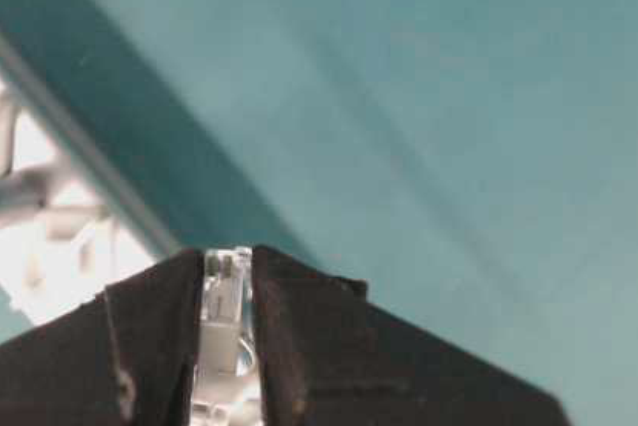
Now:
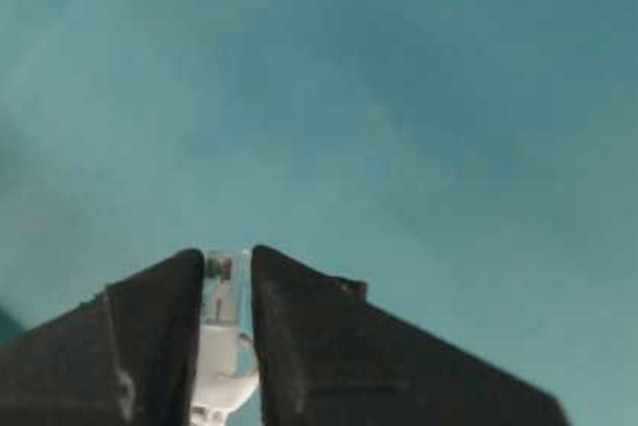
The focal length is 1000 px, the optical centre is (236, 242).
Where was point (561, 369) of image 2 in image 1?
out of view
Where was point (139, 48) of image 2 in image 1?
out of view
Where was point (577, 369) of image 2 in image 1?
out of view
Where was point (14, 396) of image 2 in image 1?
on the gripper
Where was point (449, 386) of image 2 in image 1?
on the gripper
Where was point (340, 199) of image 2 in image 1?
out of view
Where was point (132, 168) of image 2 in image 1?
out of view
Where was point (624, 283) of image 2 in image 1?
out of view
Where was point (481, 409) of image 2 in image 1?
on the gripper
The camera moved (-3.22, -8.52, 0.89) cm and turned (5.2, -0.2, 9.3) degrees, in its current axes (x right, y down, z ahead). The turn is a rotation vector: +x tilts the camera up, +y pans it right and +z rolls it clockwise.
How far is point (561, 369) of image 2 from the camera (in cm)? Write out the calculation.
Same point in image 1: out of view, so can't triangulate
Depth by eye ≈ 21.4 cm
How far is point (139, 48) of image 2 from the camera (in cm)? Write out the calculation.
Same point in image 1: out of view, so can't triangulate
Depth by eye ≈ 22.1 cm
